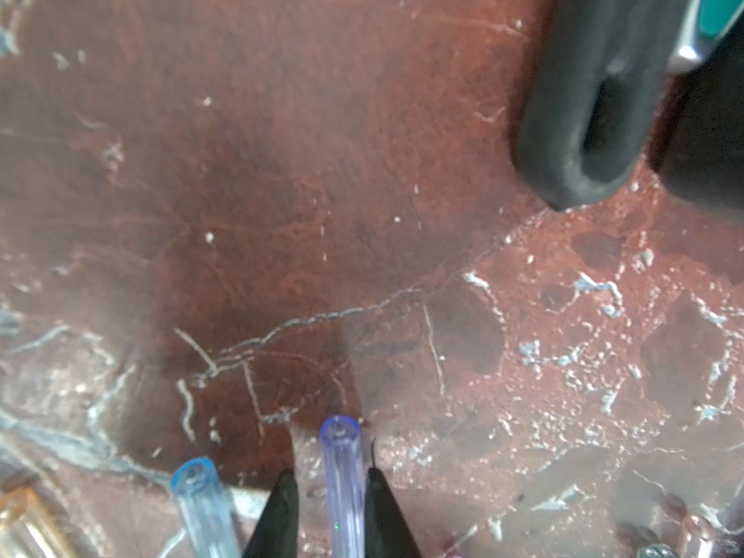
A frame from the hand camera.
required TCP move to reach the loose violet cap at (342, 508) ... 0.3cm to the right, 1.0cm down and 0.1cm forward
